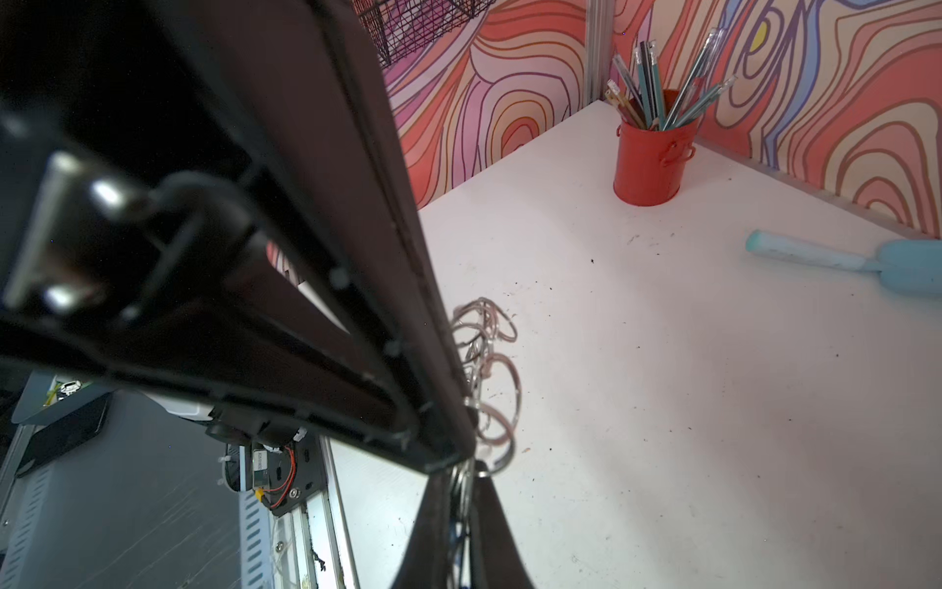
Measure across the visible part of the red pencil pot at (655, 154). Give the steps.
True size: about 10.6 cm
Edge pixels: (652, 205), (657, 131)
Apparent size = sqrt((657 - 652)^2 + (205 - 131)^2) = 74 px
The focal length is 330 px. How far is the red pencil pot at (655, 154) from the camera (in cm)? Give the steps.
Depth = focal length * true size / apparent size = 330 * 10.6 / 74 = 47.3 cm
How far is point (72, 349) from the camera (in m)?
0.050
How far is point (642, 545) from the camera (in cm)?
29.6
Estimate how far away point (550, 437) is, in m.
0.365
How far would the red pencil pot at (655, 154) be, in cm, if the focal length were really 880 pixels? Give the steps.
Depth = focal length * true size / apparent size = 880 * 10.6 / 74 = 126.1 cm
